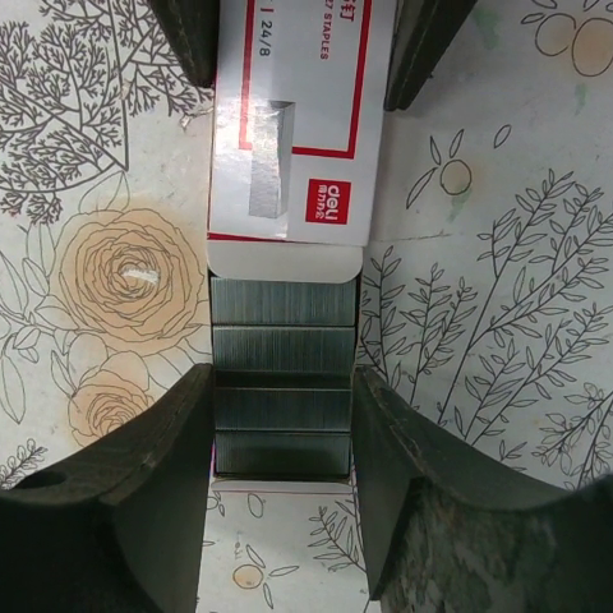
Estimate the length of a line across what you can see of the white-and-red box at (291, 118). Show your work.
Physical size: about 3.8 cm
Opposite edges: (214, 114), (381, 124)
Apparent size = sqrt((381 - 214)^2 + (124 - 114)^2) = 167 px
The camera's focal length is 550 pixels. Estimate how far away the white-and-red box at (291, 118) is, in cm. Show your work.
Depth = focal length * physical size / apparent size = 550 * 3.8 / 167 = 12.5 cm
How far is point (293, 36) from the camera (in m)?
0.119
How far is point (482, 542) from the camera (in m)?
0.048
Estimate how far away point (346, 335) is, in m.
0.140
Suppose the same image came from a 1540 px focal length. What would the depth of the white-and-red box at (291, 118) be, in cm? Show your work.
Depth = focal length * physical size / apparent size = 1540 * 3.8 / 167 = 35.0 cm
